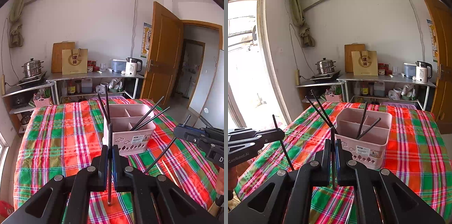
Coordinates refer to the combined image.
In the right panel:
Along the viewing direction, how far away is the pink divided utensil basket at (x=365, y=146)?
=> 248 millimetres from the camera.
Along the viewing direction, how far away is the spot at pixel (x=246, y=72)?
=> 1952 millimetres from the camera.
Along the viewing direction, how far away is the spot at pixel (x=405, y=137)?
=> 359 millimetres from the camera.
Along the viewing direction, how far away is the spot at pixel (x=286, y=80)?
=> 1264 millimetres from the camera.
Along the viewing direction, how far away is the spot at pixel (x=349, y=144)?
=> 271 millimetres from the camera.
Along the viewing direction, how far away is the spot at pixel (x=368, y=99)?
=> 1602 millimetres from the camera.
